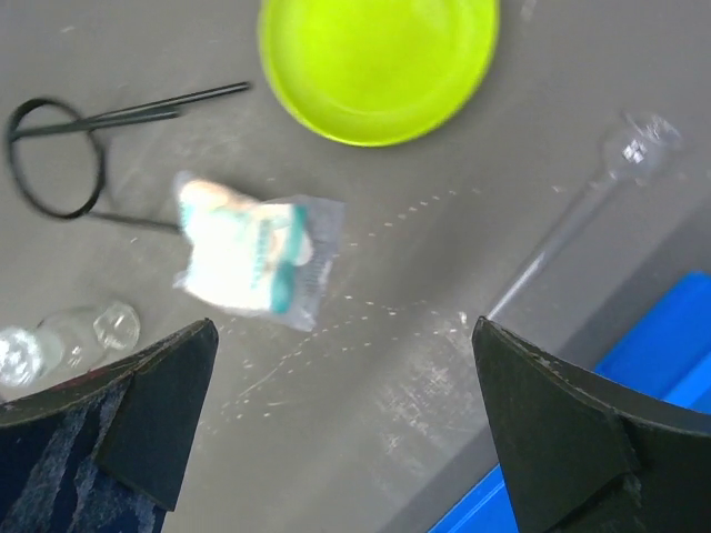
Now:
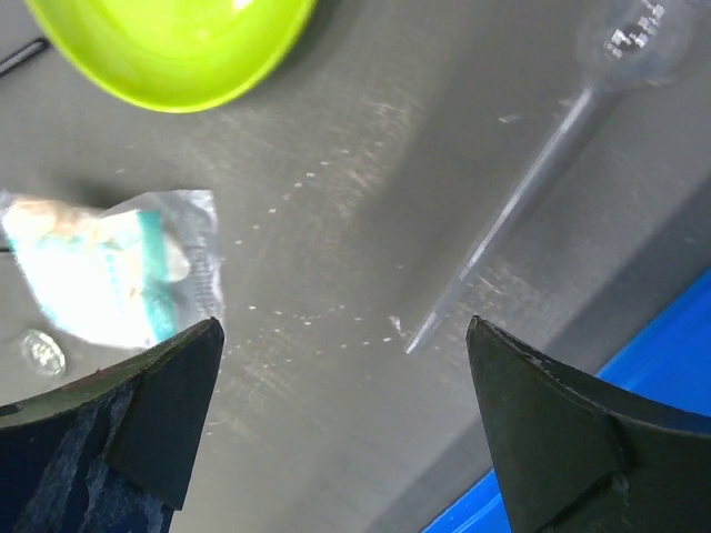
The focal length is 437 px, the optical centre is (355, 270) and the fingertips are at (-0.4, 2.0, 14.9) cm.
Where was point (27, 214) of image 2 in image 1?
[205, 191]
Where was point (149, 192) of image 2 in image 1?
[301, 195]
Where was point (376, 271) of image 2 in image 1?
[455, 277]
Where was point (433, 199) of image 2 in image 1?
[504, 232]
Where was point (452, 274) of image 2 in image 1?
[510, 284]
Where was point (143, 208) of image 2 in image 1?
[296, 204]
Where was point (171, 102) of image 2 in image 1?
[342, 135]
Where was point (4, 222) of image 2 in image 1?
[182, 194]
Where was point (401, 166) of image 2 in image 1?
[485, 208]
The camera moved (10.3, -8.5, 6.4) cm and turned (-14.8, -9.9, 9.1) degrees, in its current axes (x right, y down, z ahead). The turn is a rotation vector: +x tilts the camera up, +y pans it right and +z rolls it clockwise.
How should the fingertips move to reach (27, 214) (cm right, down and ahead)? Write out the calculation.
Match in image 1: (205, 191)
Lens distortion: small
Without the rotation = (205, 191) rotated by (14.8, 9.9, -9.1) degrees = (258, 93)
Parallax in x = 258 - 27 = 231 px
Pixels from centre = 258 - 355 = -97 px
Depth = (focal length × move right - pixels from centre × move ahead) / parallax = (437 × 10.3 - (-97) × 6.4) / 231 = (4501.1 - (-620.8)) / 231 = 5121.9 / 231 = 22.2 cm
Right of the camera ≈ -16.9 cm
Down from the camera ≈ -2.9 cm
Offset = (right, down, depth) - fingertips = (-16.9, -2.9, 22.2) - (-0.4, 2.0, 14.9) = (-16.5, -4.9, 7.3) cm
Between the fingers? no
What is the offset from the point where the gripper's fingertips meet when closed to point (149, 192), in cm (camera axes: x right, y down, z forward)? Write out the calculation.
Match in image 1: (301, 195)
Lens distortion: small
Without the rotation = (301, 195) rotated by (14.8, 9.9, -9.1) degrees = (354, 76)
Parallax in x = 354 - 149 = 205 px
Pixels from centre = 354 - 355 = -1 px
Depth = (focal length × move right - pixels from centre × move ahead) / parallax = (437 × 10.3 - (-1) × 6.4) / 205 = (4501.1 - (-6.4)) / 205 = 4507.5 / 205 = 22.0 cm
Right of the camera = (x - centre x) × depth / focal length = (149 - 355) × 22.0 / 437 = -10.4 cm
Down from the camera = (y - centre y) × depth / focal length = (192 - 270) × 22.0 / 437 = -3.9 cm
Offset = (right, down, depth) - fingertips = (-10.4, -3.9, 22.0) - (-0.4, 2.0, 14.9) = (-10.0, -5.9, 7.1) cm
Between the fingers? no
